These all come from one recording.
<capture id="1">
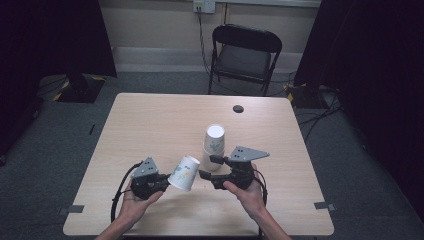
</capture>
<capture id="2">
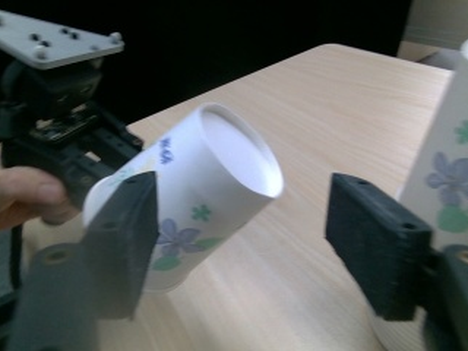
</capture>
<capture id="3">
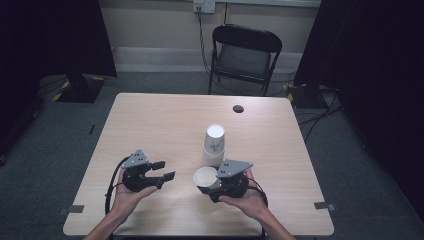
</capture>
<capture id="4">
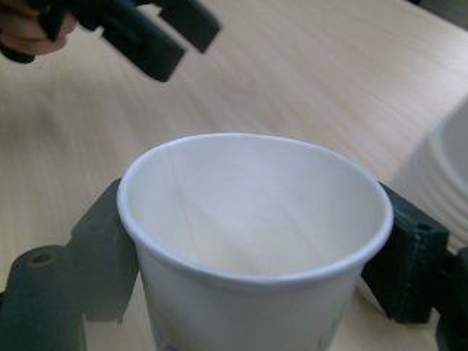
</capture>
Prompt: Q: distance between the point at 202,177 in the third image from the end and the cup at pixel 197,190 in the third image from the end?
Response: 0.6 centimeters.

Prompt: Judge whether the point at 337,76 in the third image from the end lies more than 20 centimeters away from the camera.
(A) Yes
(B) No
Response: A

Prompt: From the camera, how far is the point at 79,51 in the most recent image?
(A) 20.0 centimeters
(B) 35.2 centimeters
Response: B

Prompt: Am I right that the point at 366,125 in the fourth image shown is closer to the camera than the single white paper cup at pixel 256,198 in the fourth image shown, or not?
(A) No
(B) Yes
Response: A

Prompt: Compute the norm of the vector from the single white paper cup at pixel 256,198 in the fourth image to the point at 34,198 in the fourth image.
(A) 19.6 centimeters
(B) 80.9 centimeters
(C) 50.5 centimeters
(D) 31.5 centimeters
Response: A

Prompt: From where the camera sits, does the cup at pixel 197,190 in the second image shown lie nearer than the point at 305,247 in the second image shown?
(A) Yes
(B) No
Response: A

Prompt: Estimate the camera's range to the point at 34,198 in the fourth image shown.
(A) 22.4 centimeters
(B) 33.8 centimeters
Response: A

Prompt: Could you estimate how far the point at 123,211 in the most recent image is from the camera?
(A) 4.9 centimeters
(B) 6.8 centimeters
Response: B

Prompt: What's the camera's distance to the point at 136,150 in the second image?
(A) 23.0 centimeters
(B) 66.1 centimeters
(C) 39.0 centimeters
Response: A

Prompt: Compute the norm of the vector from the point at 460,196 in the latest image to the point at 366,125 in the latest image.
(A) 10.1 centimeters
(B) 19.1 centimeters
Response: B

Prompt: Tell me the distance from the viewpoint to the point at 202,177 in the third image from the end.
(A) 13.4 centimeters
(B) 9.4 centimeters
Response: A

